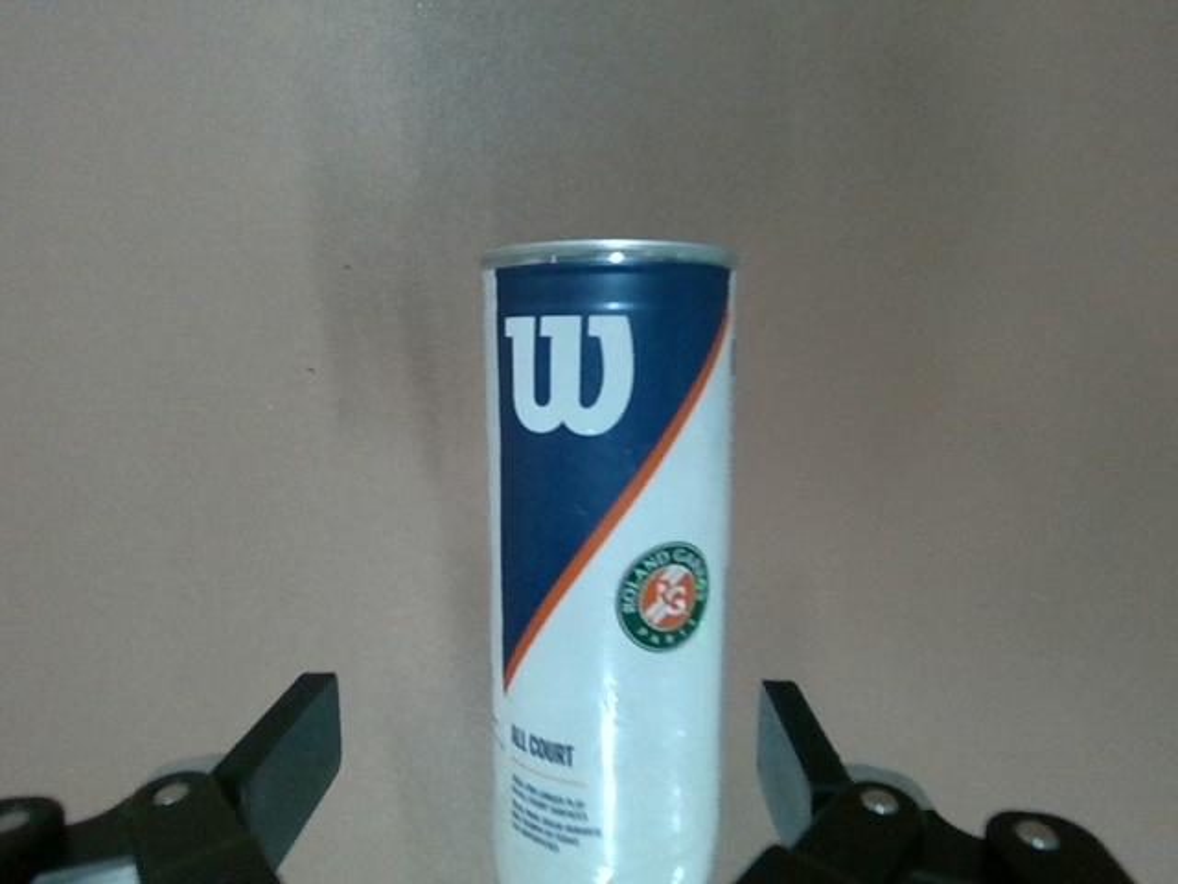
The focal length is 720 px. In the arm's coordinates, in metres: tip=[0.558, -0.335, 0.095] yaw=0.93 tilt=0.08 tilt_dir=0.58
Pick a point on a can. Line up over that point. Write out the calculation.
Can: pixel (608, 330)
Spot straight below the gripper: (548, 665)
Error right in the image ≈ 0.017 m
Error up in the image ≈ 0.090 m
Image right, in the arm's axes = (cos(yaw), sin(yaw)) = (cos(0.93), sin(0.93)) = (0.598, 0.802)
Image up, in the arm's axes = (-sin(yaw), cos(yaw)) = (-0.802, 0.598)
Move = error right × image right + error up × image up = 0.017 × (0.598, 0.802) + 0.090 × (-0.802, 0.598) = (-0.062, 0.067) m
Goal = tip + move = (0.558, -0.335) + (-0.062, 0.067) = (0.496, -0.268) m
Distance to move = √((-0.062)² + 0.067²) = 0.091 m
Lined up already (within 0.02 m)? 0.091 ≥ 0.02, so no
